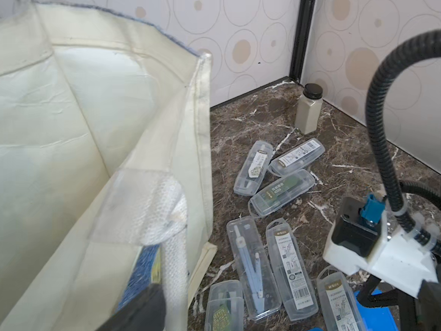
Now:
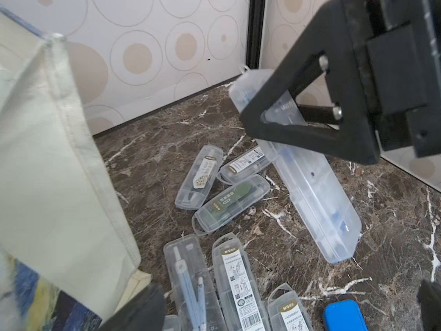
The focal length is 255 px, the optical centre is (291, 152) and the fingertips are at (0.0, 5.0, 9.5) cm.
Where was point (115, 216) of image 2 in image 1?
[207, 191]
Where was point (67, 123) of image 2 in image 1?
[197, 116]
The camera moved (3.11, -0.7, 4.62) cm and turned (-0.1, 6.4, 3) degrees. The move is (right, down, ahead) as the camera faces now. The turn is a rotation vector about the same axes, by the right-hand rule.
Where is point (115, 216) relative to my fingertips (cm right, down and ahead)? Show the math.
In image 1: (207, 191)
Lens distortion: small
With the camera's turn undone = (207, 191) rotated by (0.1, -6.4, -3) degrees = (176, 198)
Parallax in x = 176 − 115 = 61 px
Pixels from centre = 176 − 291 = -115 px
Depth = (focal length × move right − pixels from centre × move ahead) / parallax = (255 × 3.11 − (-115) × 4.62) / 61 = (793.05 − (-531.3)) / 61 = 1324.35 / 61 = 21.7 cm
Right of the camera ≈ -15.0 cm
Down from the camera ≈ 5.1 cm
Offset = (right, down, depth) − fingertips = (-15.0, 5.1, 21.7) − (0.0, 5.0, 9.5) = (-15.0, 0.1, 12.2) cm
Would closing now pinch that exact spot? no
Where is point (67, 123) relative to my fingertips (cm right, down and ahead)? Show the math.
In image 1: (197, 116)
Lens distortion: small
With the camera's turn undone = (197, 116) rotated by (0.1, -6.4, -3) degrees = (161, 120)
Parallax in x = 161 − 67 = 94 px
Pixels from centre = 161 − 291 = -130 px
Depth = (focal length × move right − pixels from centre × move ahead) / parallax = (255 × 3.11 − (-130) × 4.62) / 94 = (793.05 − (-600.6)) / 94 = 1393.65 / 94 = 14.8 cm
Right of the camera = (x − centre x) × depth / focal length = (67 − 291) × 14.8 / 255 = -13.0 cm
Down from the camera = (y − centre y) × depth / focal length = (123 − 152) × 14.8 / 255 = -1.7 cm
Offset = (right, down, depth) − fingertips = (-13.0, -1.7, 14.8) − (0.0, 5.0, 9.5) = (-13.0, -6.7, 5.3) cm
Would closing now pinch that exact spot? no
